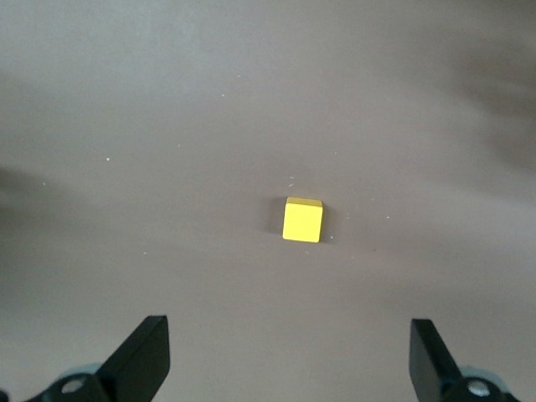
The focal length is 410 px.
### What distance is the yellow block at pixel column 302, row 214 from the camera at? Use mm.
About 548 millimeters from the camera.

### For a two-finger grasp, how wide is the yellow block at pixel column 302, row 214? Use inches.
Maybe 1.9 inches.

